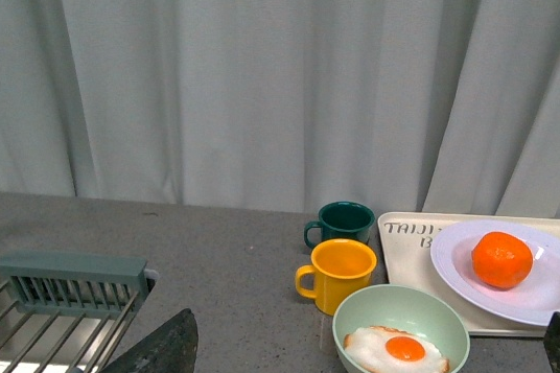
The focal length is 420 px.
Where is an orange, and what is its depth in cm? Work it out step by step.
Position in the image: (503, 258)
Edges: (475, 247), (528, 273)
Apparent size = √((528 − 475)² + (273 − 247)²) = 59 px
Actual size ≈ 7.2 cm
Depth = focal length × actual size / apparent size = 420 × 7.2 / 59 = 51.3 cm
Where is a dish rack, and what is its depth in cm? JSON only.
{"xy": [66, 305], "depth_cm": 57.8}
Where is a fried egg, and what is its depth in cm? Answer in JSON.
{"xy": [396, 354], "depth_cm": 42.3}
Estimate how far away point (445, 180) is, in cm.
66.0
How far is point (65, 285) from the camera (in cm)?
57.4
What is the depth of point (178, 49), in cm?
57.3
